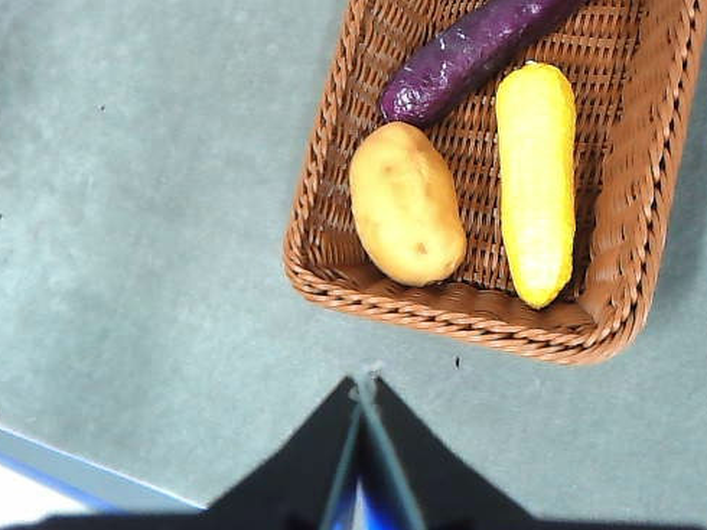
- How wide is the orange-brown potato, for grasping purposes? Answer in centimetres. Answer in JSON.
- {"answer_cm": 5.8}
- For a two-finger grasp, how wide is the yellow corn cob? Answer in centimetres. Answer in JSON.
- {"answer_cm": 3.8}
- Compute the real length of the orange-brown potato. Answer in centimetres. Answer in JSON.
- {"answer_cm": 8.9}
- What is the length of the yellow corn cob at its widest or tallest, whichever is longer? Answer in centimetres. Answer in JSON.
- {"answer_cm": 13.0}
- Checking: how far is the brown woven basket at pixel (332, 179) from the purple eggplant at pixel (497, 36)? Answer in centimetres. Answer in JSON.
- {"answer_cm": 12.1}
